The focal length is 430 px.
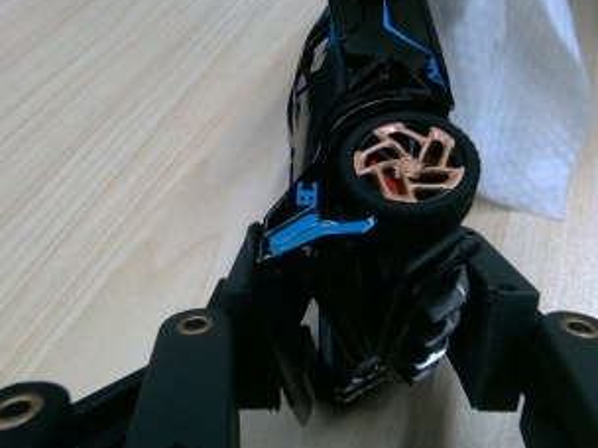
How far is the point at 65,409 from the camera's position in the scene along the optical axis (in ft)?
0.190

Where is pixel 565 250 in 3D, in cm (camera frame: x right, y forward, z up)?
(7.9, 12.1, -0.8)

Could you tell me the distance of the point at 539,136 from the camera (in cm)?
14.6

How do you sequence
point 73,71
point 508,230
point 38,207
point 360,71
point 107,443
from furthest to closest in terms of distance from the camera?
point 73,71, point 38,207, point 508,230, point 360,71, point 107,443

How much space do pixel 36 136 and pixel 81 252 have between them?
77 mm

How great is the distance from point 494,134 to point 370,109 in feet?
0.281

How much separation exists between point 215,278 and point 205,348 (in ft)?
0.239

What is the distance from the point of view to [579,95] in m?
0.149

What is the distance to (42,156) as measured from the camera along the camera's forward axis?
186 millimetres

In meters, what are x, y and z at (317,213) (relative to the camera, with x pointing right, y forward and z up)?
(0.003, 0.076, 0.002)

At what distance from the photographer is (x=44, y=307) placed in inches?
5.55

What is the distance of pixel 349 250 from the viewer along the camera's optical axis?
74mm

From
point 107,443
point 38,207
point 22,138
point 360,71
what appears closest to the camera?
point 107,443

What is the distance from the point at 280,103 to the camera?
0.593 ft

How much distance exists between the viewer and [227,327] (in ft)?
0.229

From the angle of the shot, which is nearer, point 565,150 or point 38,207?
point 565,150

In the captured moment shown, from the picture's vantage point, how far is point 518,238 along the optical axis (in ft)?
0.413

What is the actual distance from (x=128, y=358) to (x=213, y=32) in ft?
0.555

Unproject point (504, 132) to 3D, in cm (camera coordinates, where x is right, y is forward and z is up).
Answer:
(7.3, 14.7, 3.2)

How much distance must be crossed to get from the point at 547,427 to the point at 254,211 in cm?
10.8

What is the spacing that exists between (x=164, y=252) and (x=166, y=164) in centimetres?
4.2

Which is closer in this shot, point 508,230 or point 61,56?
point 508,230

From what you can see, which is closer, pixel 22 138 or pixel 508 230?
pixel 508 230
